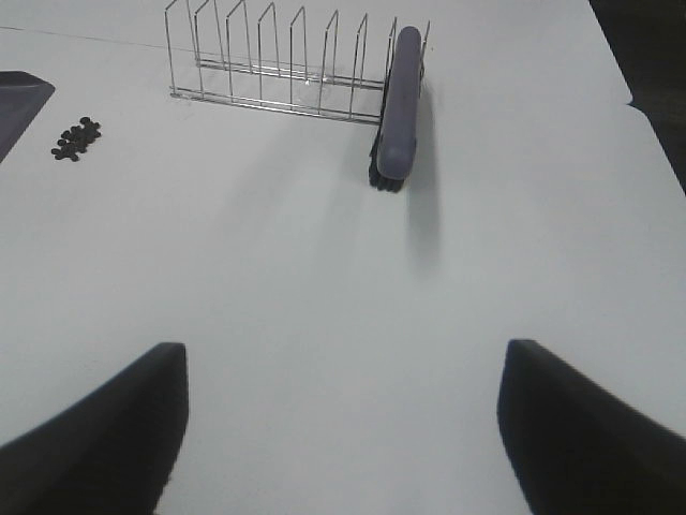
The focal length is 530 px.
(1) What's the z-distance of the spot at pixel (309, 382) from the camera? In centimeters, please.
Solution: 40.8
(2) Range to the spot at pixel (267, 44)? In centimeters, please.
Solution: 78.5
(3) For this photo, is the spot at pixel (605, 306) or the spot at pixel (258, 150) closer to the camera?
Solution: spot at pixel (605, 306)
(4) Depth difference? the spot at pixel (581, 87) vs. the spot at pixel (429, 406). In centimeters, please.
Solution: 34.9
